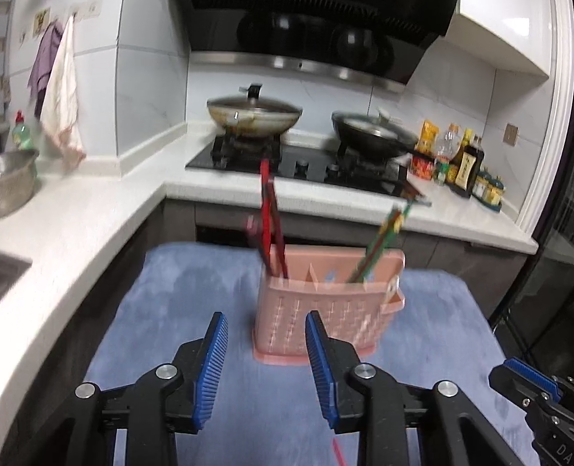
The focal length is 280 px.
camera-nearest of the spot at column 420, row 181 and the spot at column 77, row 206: The spot at column 77, row 206.
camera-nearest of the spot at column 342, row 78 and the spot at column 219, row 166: The spot at column 219, row 166.
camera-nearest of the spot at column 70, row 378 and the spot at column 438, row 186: The spot at column 70, row 378.
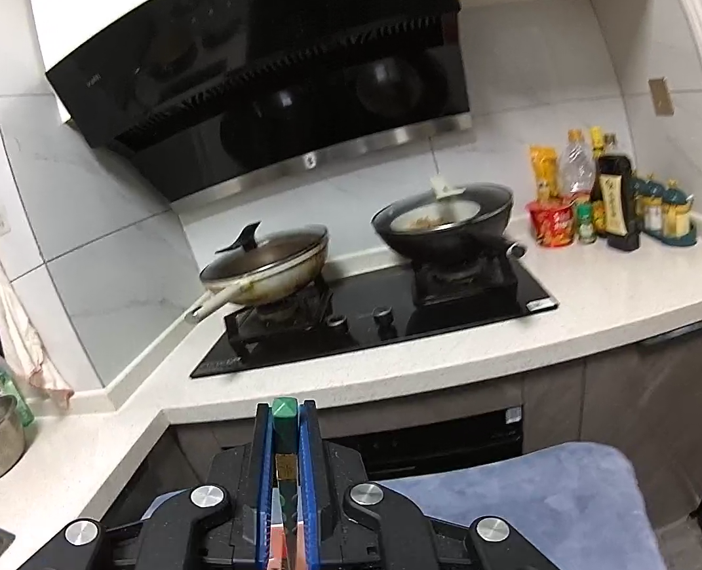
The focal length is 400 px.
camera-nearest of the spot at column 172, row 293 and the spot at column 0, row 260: The spot at column 0, row 260.
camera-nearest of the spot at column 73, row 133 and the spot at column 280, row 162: The spot at column 73, row 133.
